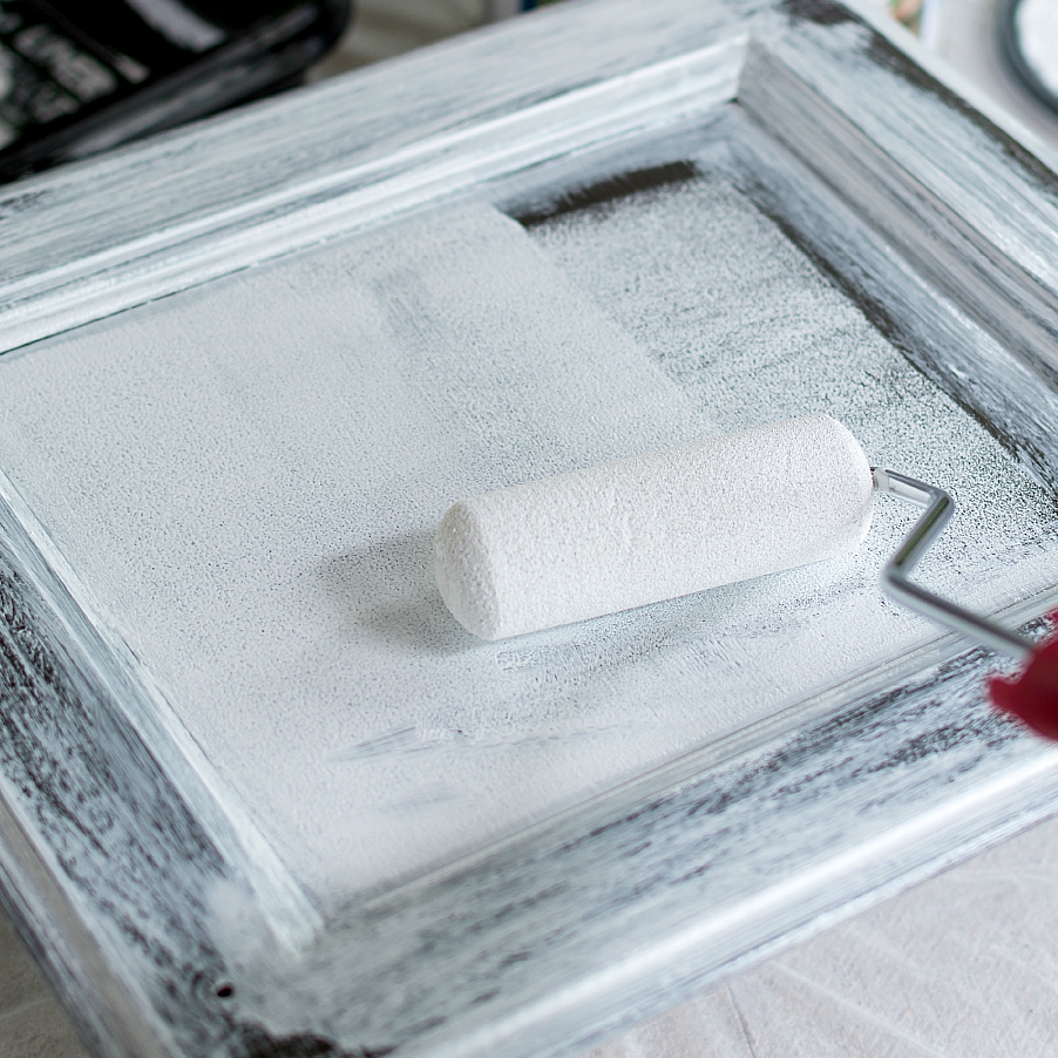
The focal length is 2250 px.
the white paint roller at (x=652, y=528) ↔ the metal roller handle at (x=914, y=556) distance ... 6.1 cm
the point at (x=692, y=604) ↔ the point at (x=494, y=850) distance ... 8.1 cm
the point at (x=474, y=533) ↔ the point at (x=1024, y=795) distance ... 13.5 cm
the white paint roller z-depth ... 51.3 cm
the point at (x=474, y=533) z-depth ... 50.5 cm
